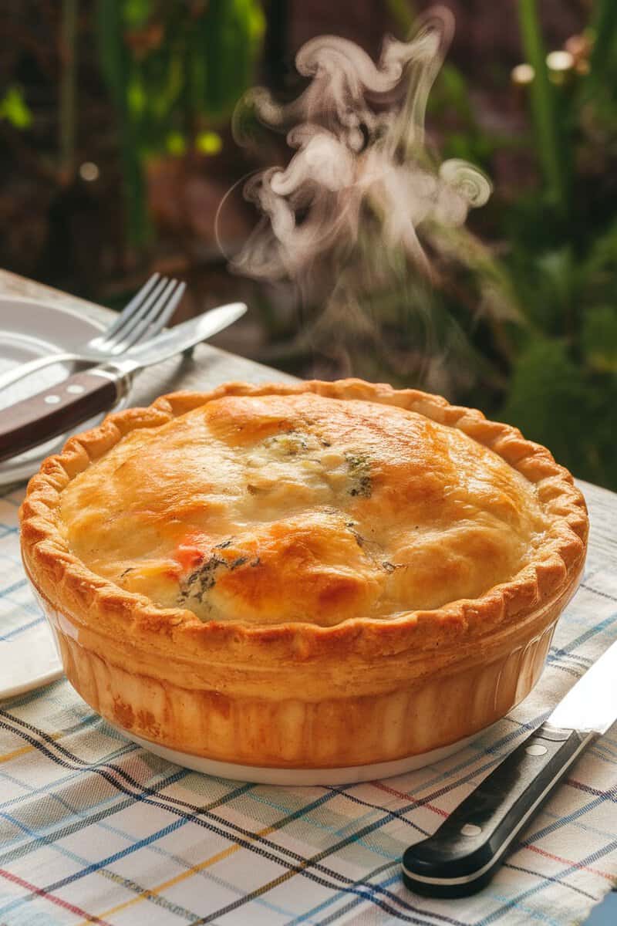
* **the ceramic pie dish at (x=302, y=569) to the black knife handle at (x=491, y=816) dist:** 12 centimeters
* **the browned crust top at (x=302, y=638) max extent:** 23 centimeters
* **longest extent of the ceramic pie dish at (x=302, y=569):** 23 centimeters
